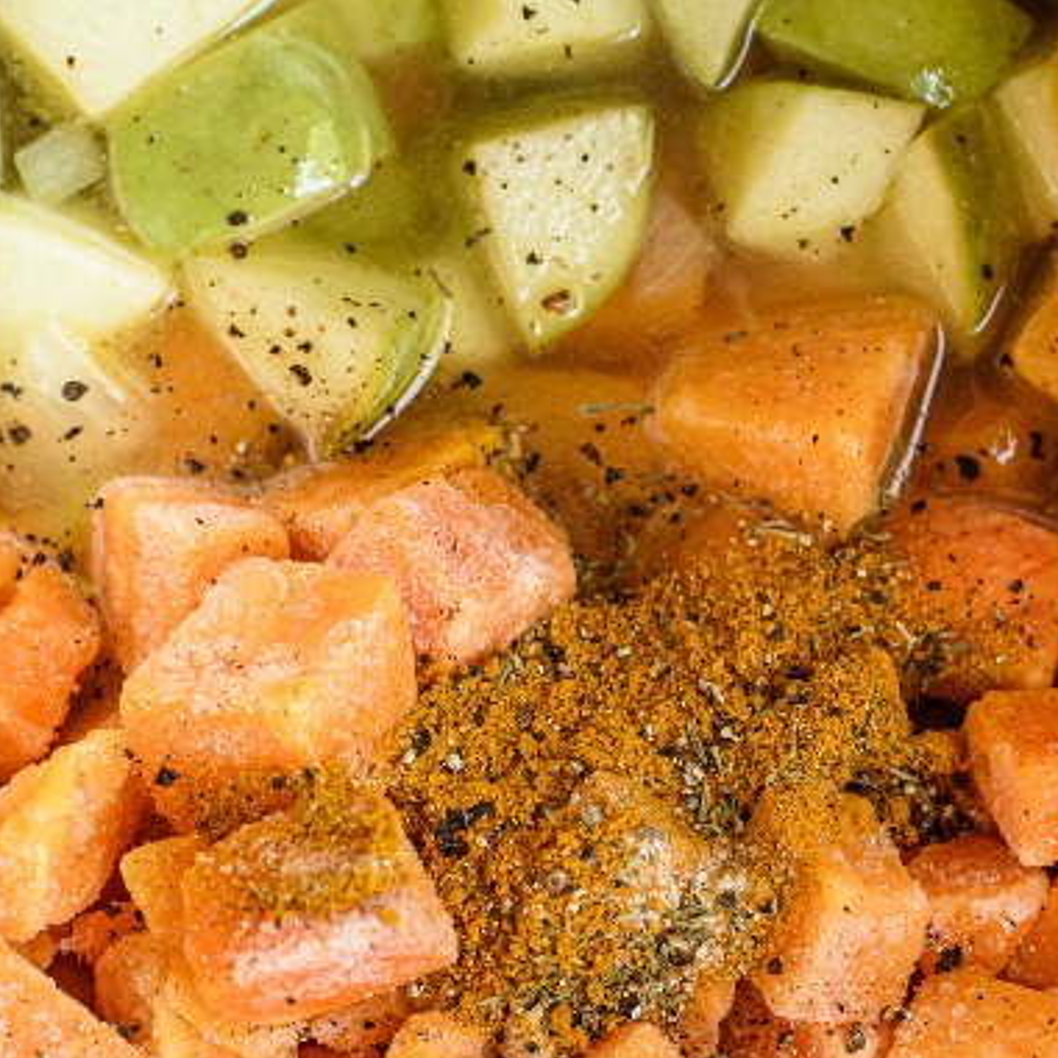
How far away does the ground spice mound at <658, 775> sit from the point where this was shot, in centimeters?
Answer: 36.9
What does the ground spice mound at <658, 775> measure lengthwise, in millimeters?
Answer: 69
